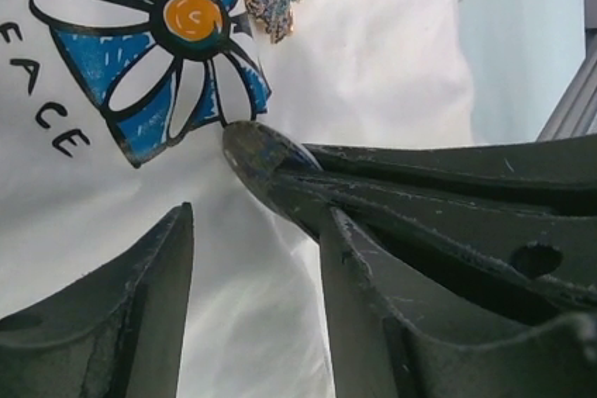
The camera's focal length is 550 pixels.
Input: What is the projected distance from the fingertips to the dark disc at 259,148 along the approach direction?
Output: About 1.0 inches.
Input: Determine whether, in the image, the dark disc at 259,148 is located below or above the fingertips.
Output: Above.
